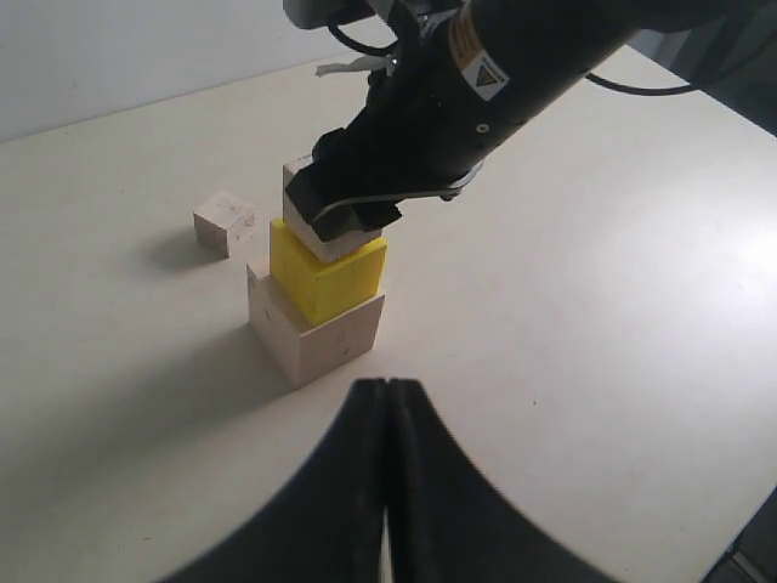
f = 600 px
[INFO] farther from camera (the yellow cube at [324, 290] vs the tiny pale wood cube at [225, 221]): the tiny pale wood cube
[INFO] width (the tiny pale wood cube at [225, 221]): 54 mm
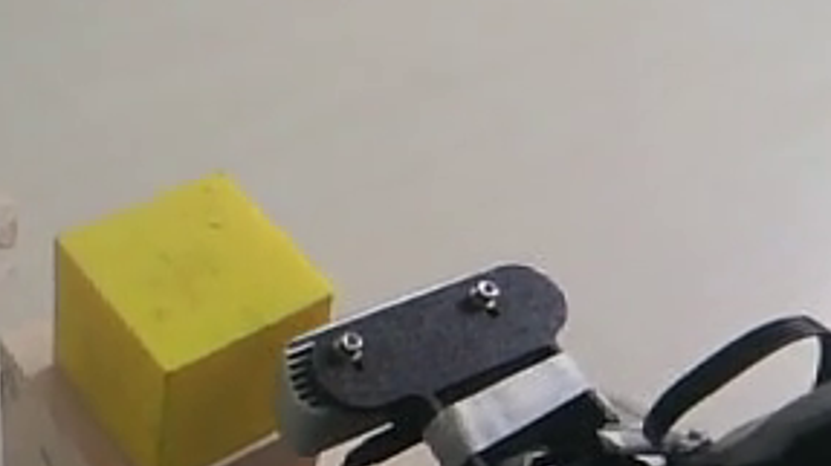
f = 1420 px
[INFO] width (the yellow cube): 82 mm
